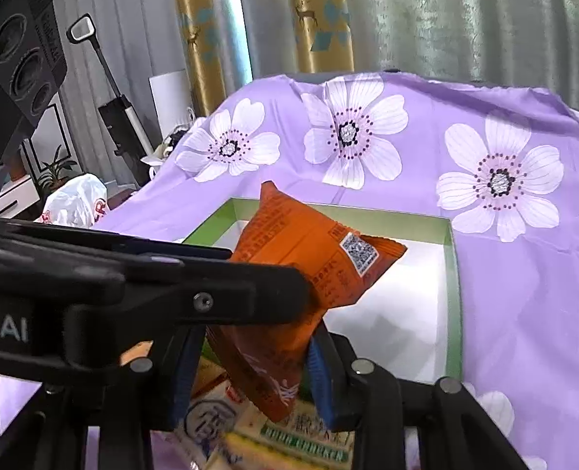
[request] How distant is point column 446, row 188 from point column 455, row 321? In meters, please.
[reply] approx. 0.335 m
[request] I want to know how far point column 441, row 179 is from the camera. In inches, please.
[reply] approx. 18.3 in
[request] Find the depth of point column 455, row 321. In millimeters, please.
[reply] approx. 191 mm
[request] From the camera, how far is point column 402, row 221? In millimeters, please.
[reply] approx. 312 mm
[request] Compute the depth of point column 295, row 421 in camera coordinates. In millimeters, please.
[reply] approx. 178 mm
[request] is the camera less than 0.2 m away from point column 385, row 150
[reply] no
